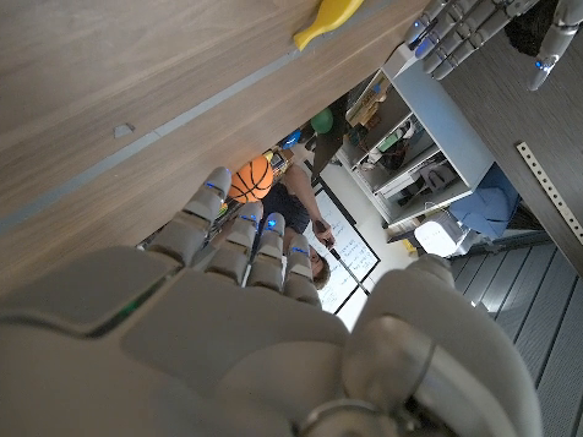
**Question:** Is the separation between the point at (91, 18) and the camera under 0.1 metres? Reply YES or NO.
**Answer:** NO

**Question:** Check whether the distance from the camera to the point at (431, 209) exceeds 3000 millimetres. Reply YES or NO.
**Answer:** NO

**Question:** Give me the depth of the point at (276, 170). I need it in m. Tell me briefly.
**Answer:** From where the picture was taken, the point at (276, 170) is about 0.880 metres away.

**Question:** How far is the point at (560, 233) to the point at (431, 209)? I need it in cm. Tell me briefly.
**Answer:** The point at (560, 233) and the point at (431, 209) are 71.1 centimetres apart.

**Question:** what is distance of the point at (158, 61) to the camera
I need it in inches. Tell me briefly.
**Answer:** The range from the camera to the point at (158, 61) is 8.8 inches.

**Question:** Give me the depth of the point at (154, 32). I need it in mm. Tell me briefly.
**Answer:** The camera is separated from the point at (154, 32) by 202 millimetres.

